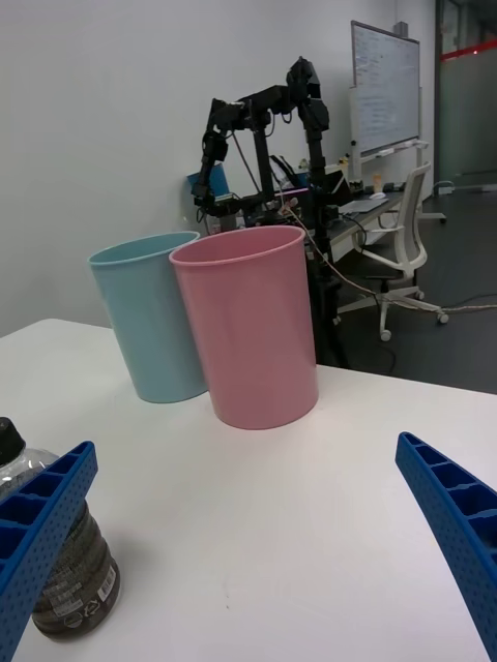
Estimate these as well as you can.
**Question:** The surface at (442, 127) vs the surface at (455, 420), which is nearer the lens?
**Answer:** The surface at (455, 420).

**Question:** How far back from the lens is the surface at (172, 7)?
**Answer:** Somewhere near 6.5 feet.

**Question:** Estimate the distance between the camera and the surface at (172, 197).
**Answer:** 7.0 feet or so.

